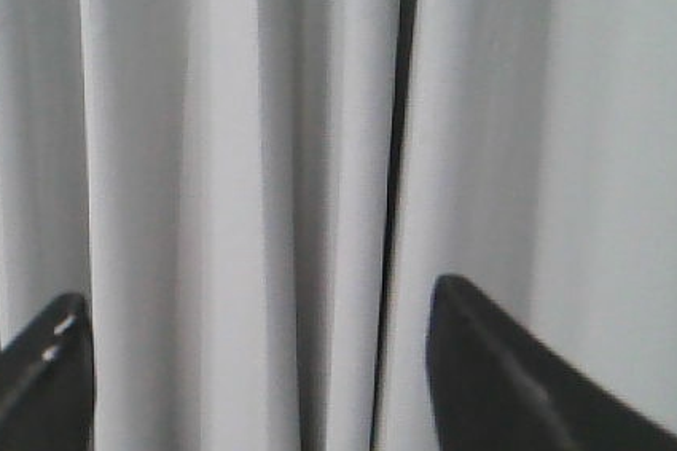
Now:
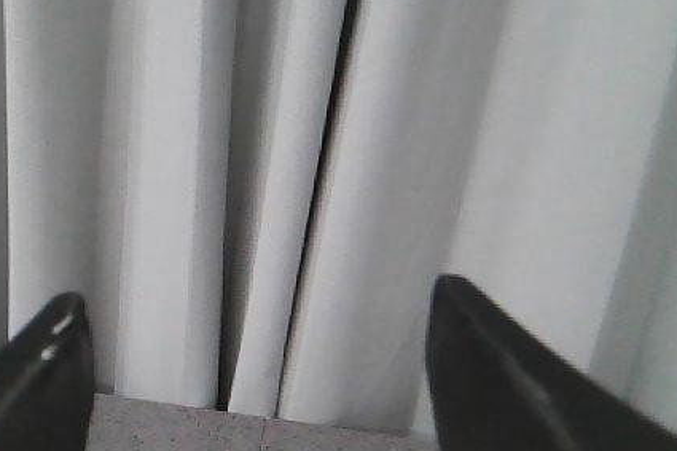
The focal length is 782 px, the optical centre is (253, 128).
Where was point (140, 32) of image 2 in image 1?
[207, 185]
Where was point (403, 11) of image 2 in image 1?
[443, 144]
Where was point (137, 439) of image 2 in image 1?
out of view
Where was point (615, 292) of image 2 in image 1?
out of view
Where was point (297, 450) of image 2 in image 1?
out of view
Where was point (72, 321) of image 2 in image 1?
on the gripper
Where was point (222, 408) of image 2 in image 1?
out of view
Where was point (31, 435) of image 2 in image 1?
on the gripper
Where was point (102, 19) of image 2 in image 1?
[173, 177]
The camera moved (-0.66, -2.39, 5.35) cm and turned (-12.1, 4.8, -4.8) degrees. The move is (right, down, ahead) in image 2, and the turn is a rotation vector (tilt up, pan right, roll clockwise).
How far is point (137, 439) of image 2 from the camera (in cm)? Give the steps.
Match in image 1: out of view, so can't triangulate
Depth ≈ 63.7 cm
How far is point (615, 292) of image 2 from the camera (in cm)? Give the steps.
Match in image 1: out of view, so can't triangulate
Depth ≈ 59.4 cm
